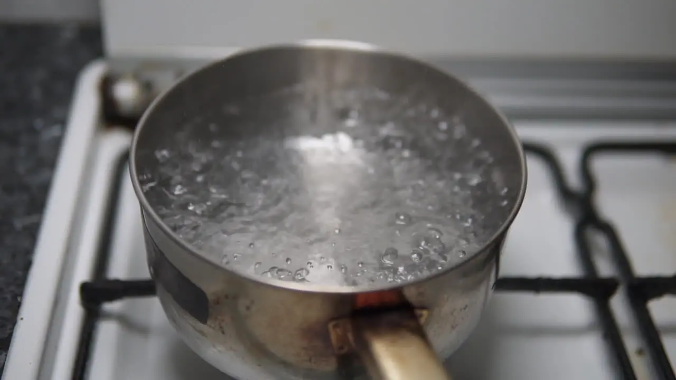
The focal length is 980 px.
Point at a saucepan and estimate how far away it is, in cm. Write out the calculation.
Position in the image: (325, 211)
Opposite edges: (140, 202), (511, 219)
Size in pixels = sqrt((511 - 140)^2 + (219 - 202)^2) = 371 px
Actual size: about 17.1 cm
Distance = focal length * actual size / size in pixels = 980 * 17.1 / 371 = 45.2 cm
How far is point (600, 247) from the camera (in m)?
0.494
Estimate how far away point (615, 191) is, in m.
0.525
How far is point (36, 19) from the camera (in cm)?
60.6
